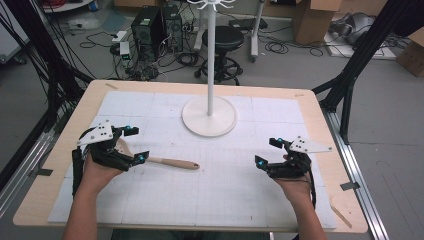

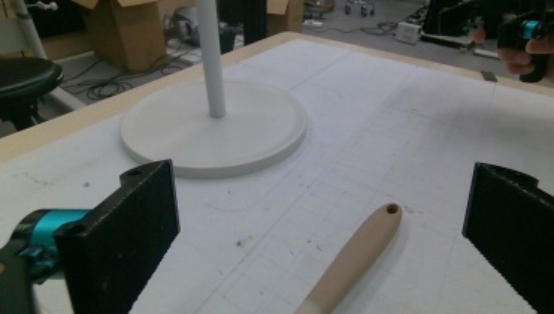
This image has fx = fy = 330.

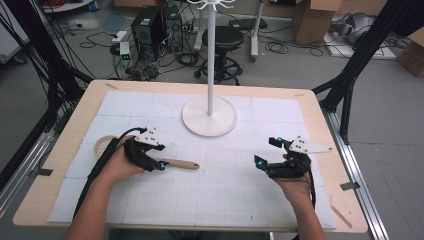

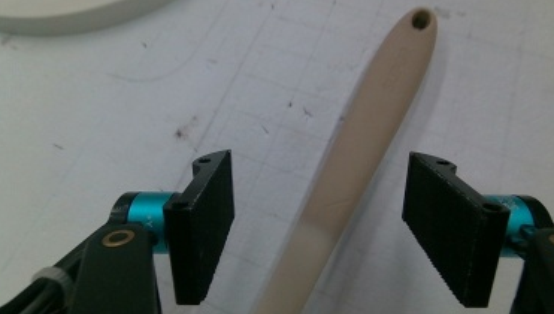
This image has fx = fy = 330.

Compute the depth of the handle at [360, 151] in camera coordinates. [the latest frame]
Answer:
129 mm
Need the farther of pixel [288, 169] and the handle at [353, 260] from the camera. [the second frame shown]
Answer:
Pixel [288, 169]
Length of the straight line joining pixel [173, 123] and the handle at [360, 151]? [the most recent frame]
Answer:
86 mm
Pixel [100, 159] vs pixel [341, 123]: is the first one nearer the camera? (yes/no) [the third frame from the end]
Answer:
Yes
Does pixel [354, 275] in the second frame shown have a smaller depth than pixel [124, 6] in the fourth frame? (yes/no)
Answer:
No
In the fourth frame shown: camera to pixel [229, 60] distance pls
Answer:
164 mm
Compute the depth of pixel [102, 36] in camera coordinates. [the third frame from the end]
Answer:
2131 mm
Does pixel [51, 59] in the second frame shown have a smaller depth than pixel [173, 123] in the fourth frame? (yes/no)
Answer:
No
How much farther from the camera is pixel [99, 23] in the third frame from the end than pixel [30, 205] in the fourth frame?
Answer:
1917 mm
